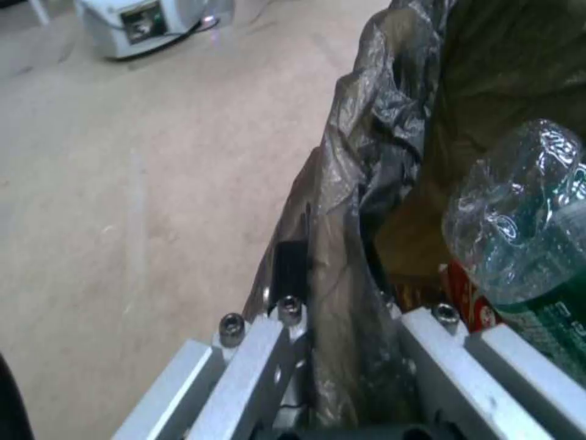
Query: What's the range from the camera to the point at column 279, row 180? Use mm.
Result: Around 798 mm.
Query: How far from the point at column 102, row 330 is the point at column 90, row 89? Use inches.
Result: Roughly 36.9 in in a straight line.
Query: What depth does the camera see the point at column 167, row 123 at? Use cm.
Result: Its depth is about 101.6 cm.
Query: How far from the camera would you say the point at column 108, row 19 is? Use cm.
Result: That's 120.5 cm.
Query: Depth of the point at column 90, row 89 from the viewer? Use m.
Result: Depth: 1.225 m.
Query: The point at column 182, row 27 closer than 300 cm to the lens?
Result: yes
